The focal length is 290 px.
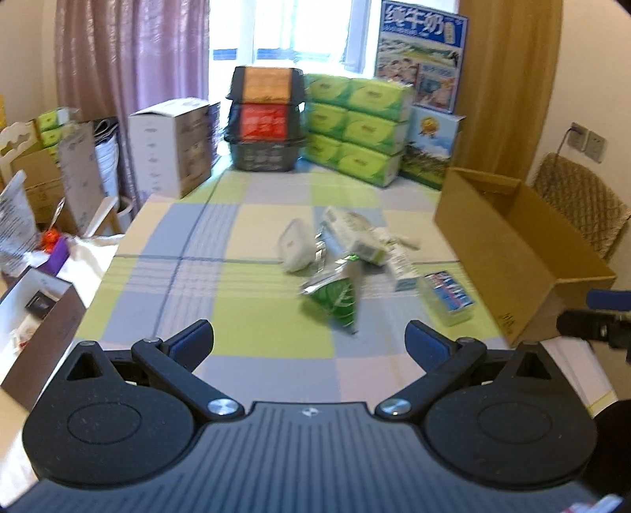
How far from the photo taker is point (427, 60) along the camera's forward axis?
1.895 ft

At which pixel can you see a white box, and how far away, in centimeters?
(171, 143), 49.4 centimeters

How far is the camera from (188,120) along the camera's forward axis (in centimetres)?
50.2

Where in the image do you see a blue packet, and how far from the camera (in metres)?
[450,296], 0.373 metres

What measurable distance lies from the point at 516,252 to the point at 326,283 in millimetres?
267

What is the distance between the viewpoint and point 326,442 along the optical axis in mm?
49

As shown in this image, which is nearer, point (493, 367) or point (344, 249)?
point (493, 367)

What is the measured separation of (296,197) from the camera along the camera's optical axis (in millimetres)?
615

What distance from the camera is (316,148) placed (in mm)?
741

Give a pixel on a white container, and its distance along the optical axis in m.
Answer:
[294, 250], 0.420 m

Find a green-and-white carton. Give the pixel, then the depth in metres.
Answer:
[355, 234], 0.417 metres

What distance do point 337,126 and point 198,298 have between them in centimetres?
52.2

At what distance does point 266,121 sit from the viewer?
615 millimetres

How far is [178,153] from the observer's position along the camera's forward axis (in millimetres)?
509

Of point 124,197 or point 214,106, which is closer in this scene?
point 214,106

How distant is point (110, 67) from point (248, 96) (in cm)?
123.2

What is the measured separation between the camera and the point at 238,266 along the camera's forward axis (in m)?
0.43

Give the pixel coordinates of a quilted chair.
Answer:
(580,205)

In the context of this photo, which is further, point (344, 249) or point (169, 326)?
point (344, 249)

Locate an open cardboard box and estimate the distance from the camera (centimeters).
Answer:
[512, 252], 33.9 centimeters

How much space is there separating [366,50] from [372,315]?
66.95 inches

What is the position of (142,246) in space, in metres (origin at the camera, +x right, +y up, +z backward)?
(-0.285, 0.008, -0.442)

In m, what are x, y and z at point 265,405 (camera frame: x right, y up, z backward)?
(-0.010, -0.035, -0.060)
